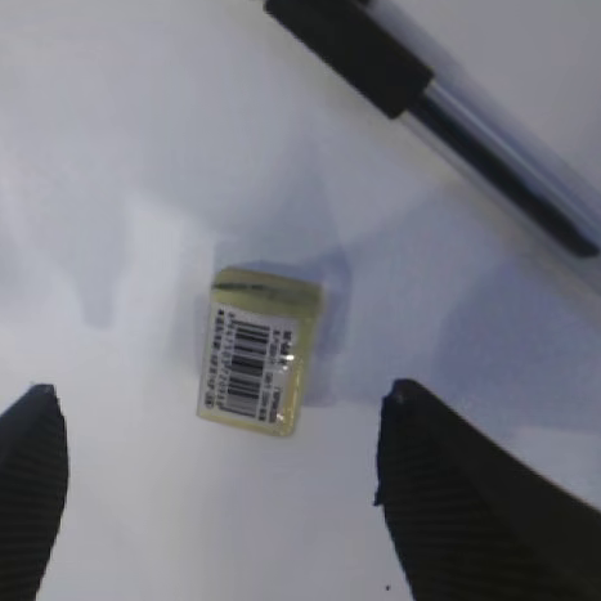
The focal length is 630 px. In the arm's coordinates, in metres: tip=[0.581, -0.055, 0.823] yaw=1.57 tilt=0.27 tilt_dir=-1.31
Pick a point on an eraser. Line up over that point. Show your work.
Eraser: pixel (259, 351)
Going straight down, the gripper lands at: (231, 364)
Gap right in the image ≈ 0.006 m
Gap up in the image ≈ 0.003 m
Image right, in the arm's axes = (cos(yaw), sin(yaw)) = (cos(1.57), sin(1.57)) = (0.001, 1.000)
Image up, in the arm's axes = (-sin(yaw), cos(yaw)) = (-1.000, 0.001)
Move = gap right · image right + gap up · image up = 0.006 · (0.001, 1.000) + 0.003 · (-1.000, 0.001) = (-0.003, 0.006) m
New position = tip + move = (0.581, -0.055) + (-0.003, 0.006) = (0.578, -0.049) m
Distance to move = √((-0.003)² + 0.006²) = 0.007 m
Lined up already (within 0.02 m)? 0.007 < 0.02, so yes
